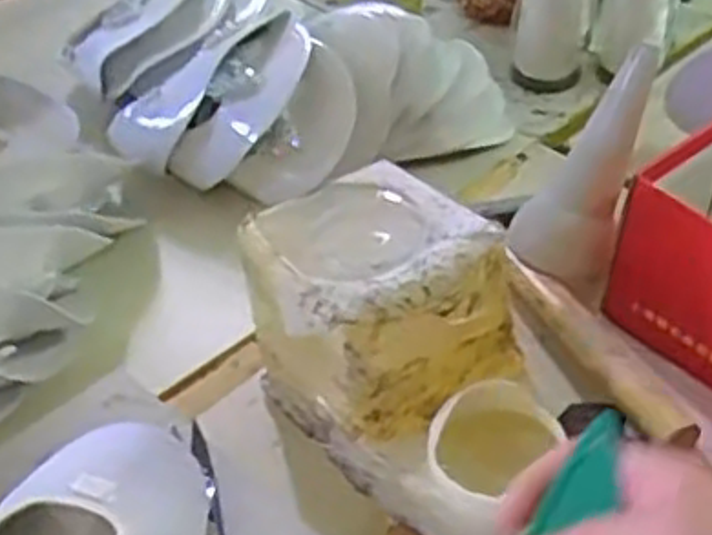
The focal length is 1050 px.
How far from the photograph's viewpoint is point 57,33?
107.7cm

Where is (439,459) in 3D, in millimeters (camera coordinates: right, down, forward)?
(42, 97, 530)

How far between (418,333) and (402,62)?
302 mm

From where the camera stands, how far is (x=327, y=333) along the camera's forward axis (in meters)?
0.511

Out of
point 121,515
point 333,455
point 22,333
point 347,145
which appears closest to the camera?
point 121,515

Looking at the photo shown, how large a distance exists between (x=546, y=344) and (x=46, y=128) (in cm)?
47.2

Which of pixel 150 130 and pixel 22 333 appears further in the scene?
pixel 150 130

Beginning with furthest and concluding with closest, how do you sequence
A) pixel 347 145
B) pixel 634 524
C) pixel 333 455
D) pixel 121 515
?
1. pixel 347 145
2. pixel 333 455
3. pixel 121 515
4. pixel 634 524

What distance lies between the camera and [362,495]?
1.853 feet

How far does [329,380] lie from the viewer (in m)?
0.544

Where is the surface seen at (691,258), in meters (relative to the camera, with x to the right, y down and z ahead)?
(0.188, -0.005, 0.583)

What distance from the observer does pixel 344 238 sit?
56.4 cm

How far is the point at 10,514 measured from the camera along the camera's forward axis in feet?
1.695

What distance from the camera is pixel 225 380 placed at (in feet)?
2.132

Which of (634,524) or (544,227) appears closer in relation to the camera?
(634,524)

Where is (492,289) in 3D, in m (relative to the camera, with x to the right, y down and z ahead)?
(0.070, 0.011, 0.538)

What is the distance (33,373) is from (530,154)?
40.1 cm

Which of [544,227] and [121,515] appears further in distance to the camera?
[544,227]

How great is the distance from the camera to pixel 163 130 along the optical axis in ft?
2.639

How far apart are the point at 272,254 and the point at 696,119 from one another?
1.288 feet

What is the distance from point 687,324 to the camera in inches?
24.08

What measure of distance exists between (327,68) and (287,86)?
32mm

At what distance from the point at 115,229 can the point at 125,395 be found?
5.38 inches
